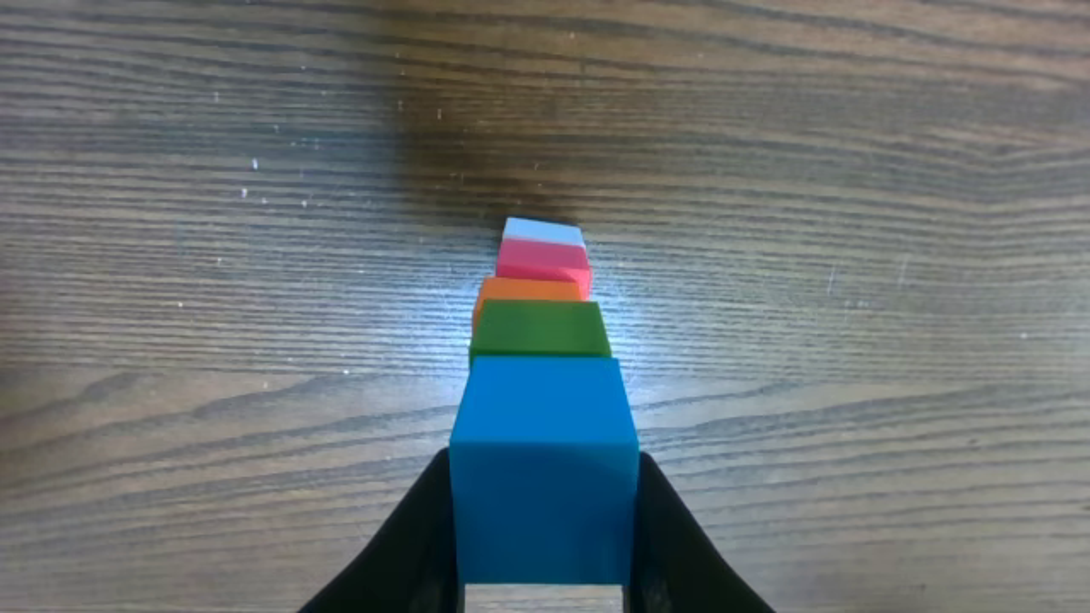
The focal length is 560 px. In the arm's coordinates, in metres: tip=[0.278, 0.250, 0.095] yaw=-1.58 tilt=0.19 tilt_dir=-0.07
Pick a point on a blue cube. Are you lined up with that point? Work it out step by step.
Blue cube: pixel (545, 446)
Where the gripper would land: (544, 483)
Gap right in the picture: about 0.000 m
Gap up in the picture: about 0.019 m
Picture right, in the arm's axes = (cos(yaw), sin(yaw)) = (cos(-1.58), sin(-1.58)) = (-0.009, -1.000)
Picture up, in the arm's axes = (-sin(yaw), cos(yaw)) = (1.000, -0.009)
Move = gap right * picture right + gap up * picture up = 0.000 * (-0.009, -1.000) + 0.019 * (1.000, -0.009) = (0.019, 0.000) m
Target = tip + move = (0.278, 0.250) + (0.019, 0.000) = (0.297, 0.250) m
Length of the move = sqrt(0.019^2 + 0.000^2) = 0.019 m
Lined up (within 0.02 m)? 0.019 < 0.02, so yes
